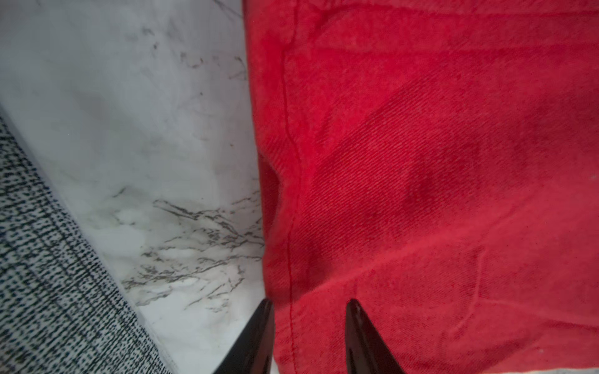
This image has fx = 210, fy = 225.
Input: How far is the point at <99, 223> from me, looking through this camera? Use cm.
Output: 10.2 centimeters
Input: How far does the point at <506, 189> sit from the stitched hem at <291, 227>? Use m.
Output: 0.096 meters
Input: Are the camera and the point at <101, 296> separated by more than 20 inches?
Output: no
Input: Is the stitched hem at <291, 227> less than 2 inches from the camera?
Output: no
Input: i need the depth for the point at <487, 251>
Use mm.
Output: 108 millimeters
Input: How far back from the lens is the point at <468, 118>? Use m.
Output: 0.084 meters
